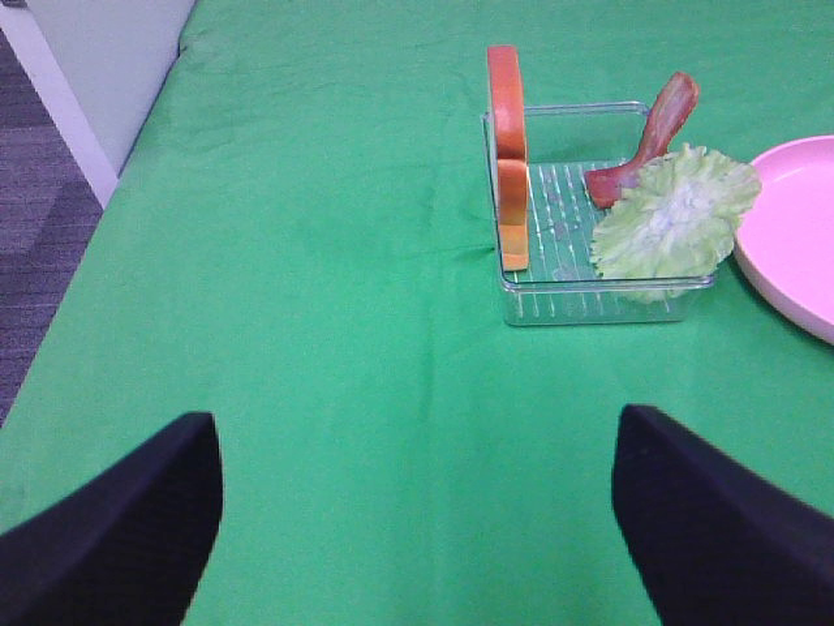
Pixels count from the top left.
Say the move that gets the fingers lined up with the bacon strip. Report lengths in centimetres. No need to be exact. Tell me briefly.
19 cm to the right and 1 cm up.
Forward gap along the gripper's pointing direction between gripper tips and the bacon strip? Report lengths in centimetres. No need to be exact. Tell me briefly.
Close to 39 cm.
